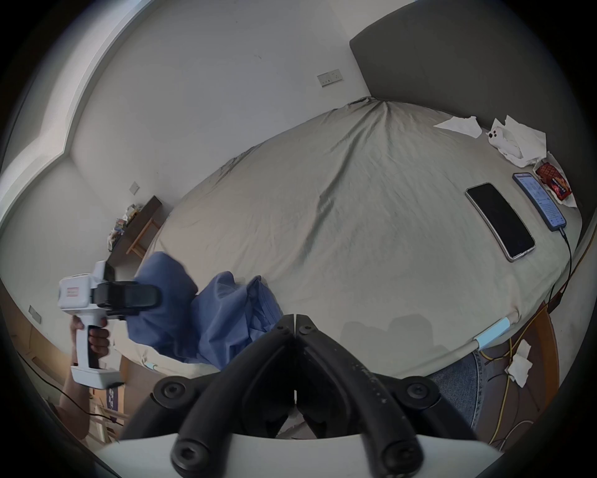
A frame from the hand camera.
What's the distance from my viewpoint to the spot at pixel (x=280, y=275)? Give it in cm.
30.2 cm
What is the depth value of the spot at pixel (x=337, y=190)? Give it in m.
0.389 m
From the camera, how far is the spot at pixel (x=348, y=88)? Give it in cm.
98.6 cm
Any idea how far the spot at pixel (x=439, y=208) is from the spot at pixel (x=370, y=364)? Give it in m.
0.261 m
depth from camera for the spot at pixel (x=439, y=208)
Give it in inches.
9.2 in
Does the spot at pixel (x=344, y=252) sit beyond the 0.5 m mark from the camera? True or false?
False
